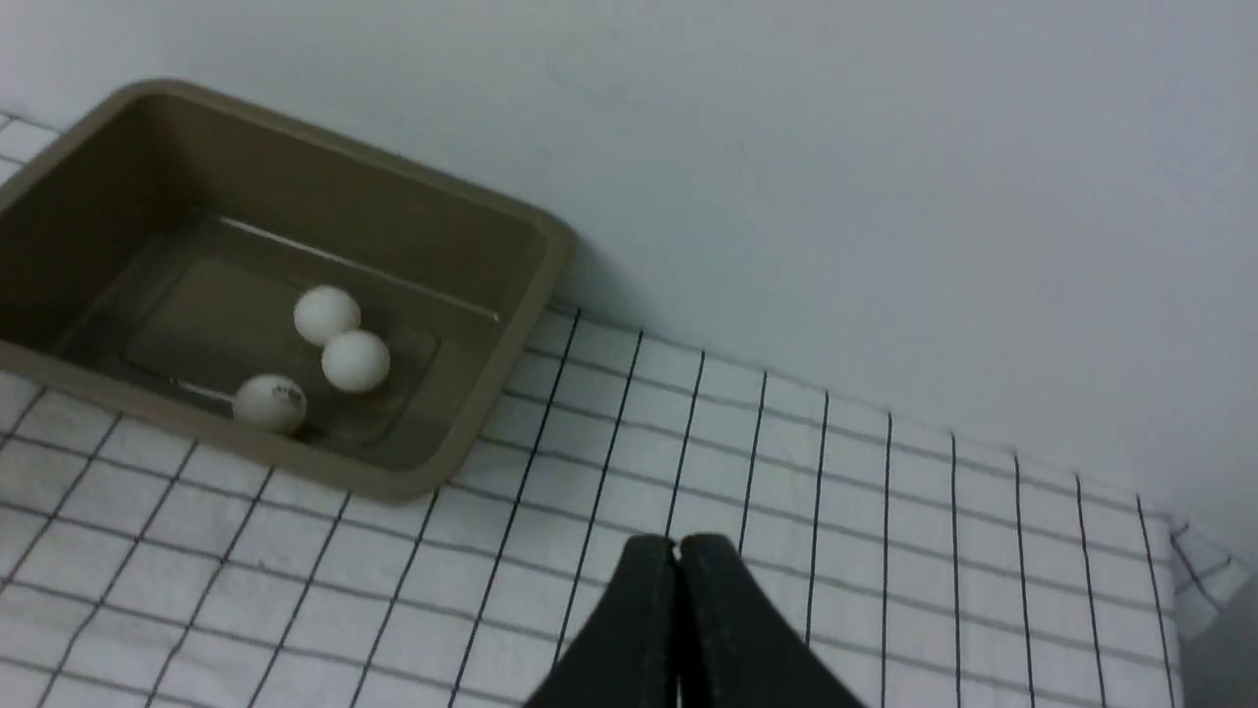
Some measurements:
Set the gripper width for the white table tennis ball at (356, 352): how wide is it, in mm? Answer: Approximately 39mm
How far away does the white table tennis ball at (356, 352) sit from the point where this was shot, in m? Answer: Approximately 0.544m
